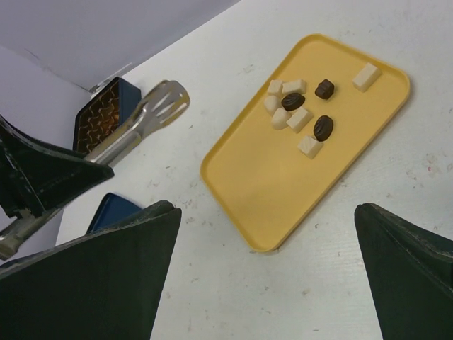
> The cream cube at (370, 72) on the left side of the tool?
no
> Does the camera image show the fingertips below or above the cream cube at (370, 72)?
below
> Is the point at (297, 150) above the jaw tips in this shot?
yes
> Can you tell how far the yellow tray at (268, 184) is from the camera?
45.5 centimeters
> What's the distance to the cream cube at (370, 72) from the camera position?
40.6 centimeters
